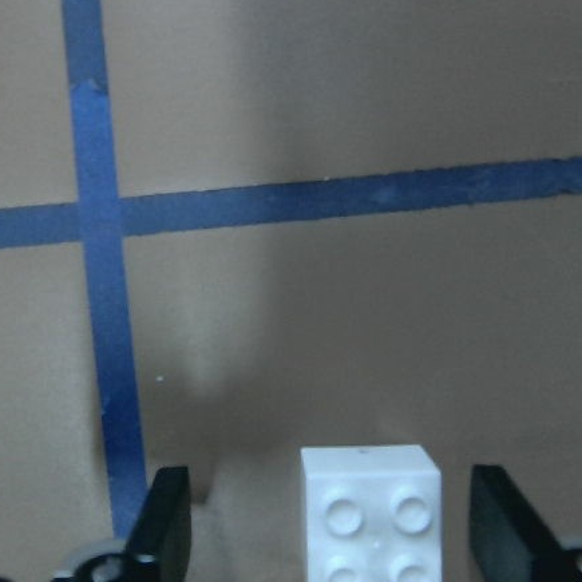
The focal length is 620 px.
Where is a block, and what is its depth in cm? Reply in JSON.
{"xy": [371, 498], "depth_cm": 15.0}
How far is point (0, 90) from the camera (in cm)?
15.6
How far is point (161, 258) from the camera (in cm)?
16.1
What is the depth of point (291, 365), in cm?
16.6
